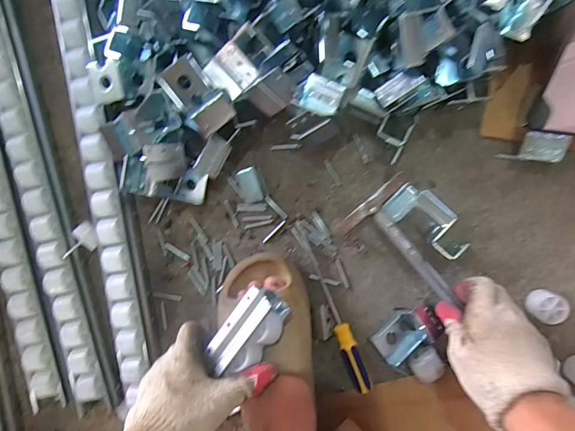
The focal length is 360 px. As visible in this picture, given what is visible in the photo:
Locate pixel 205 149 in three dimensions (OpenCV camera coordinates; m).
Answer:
(-0.100, -0.080, 0.437)

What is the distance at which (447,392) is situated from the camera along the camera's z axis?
1.453 ft

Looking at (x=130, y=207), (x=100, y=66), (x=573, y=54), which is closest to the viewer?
(x=573, y=54)

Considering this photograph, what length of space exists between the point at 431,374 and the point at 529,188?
10.02 inches

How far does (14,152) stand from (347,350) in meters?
0.488

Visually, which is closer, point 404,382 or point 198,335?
point 198,335

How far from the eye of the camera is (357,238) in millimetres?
450

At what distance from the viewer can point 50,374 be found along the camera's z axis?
47.3 centimetres

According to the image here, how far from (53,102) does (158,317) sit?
331 millimetres

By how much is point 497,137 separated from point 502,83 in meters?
0.064

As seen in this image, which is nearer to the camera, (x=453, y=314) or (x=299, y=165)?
(x=453, y=314)

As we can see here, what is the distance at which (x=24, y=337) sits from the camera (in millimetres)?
472

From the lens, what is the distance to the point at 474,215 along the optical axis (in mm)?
443

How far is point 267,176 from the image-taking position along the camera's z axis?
1.548 feet

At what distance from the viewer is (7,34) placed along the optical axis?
0.462m

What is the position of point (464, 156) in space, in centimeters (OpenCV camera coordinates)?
(21.8, -7.3, 44.1)

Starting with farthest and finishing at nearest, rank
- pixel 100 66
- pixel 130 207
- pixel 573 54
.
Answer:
pixel 130 207, pixel 100 66, pixel 573 54

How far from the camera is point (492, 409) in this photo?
32.3 centimetres

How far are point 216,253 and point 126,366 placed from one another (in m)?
0.180

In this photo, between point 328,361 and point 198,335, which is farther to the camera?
point 328,361

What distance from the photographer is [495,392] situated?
321 millimetres

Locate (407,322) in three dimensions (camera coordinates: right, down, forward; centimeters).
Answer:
(14.8, 13.2, 44.4)

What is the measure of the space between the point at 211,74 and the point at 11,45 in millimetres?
289
